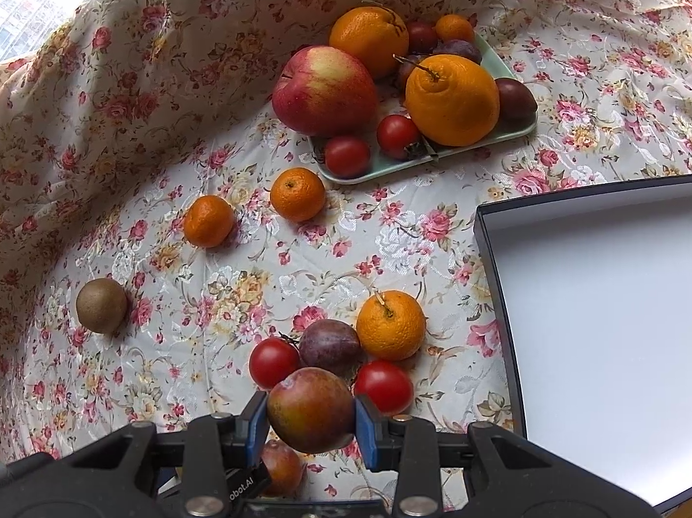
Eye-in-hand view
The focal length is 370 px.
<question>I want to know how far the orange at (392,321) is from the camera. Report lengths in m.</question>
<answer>The depth is 0.206 meters.</answer>
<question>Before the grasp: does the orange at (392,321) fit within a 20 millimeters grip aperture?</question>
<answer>Nope</answer>
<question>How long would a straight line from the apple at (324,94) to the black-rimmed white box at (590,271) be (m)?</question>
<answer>Roughly 0.216 meters in a straight line.</answer>
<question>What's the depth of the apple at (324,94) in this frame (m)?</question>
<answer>Somewhere near 0.212 meters.</answer>
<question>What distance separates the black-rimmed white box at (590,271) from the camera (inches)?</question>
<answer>The depth is 7.6 inches.</answer>
